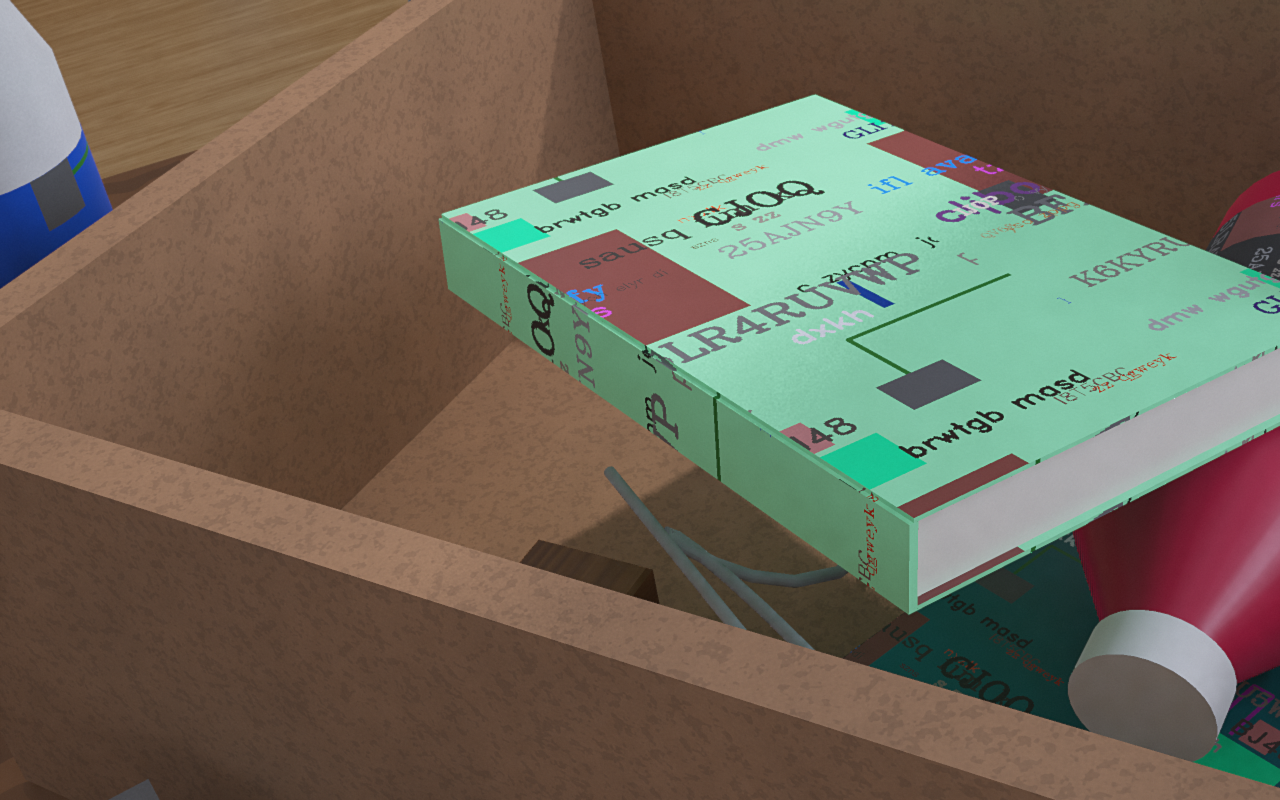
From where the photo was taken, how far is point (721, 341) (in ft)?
1.18

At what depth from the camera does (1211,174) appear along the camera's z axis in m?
0.50

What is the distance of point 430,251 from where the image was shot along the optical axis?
1.730 ft

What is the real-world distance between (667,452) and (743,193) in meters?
0.11

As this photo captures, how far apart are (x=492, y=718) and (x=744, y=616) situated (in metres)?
0.15

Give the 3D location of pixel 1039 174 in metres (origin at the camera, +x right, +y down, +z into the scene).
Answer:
(0.121, -0.068, 0.525)

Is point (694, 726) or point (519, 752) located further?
point (519, 752)

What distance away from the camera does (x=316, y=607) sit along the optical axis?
319 mm

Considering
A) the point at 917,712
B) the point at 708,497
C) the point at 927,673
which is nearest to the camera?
the point at 917,712

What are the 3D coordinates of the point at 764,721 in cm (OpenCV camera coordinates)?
(1.9, 5.0, 26.7)

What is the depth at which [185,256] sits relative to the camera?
1.446 ft

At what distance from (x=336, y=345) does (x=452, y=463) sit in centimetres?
5.4

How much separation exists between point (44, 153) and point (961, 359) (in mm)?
264

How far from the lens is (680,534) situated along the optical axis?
423 mm

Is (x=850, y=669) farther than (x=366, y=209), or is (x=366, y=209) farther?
(x=366, y=209)

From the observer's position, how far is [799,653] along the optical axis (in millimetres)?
273

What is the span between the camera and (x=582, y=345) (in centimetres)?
38.2

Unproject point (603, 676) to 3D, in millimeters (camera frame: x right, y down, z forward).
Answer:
(-6, 45, 283)

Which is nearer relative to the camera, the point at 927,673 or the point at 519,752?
the point at 519,752

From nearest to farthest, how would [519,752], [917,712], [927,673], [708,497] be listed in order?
1. [917,712]
2. [519,752]
3. [927,673]
4. [708,497]

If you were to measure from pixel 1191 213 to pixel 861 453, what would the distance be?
23.3 cm

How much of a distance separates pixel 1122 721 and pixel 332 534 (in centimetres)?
16.2

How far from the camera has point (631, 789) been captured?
0.980ft
